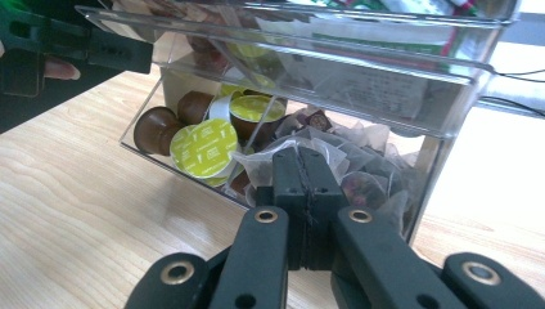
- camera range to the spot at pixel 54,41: 17 centimeters
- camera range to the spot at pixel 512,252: 24 centimeters
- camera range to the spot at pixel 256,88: 22 centimeters
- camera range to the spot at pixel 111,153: 38 centimeters
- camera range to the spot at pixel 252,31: 16 centimeters
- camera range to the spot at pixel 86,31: 19 centimeters
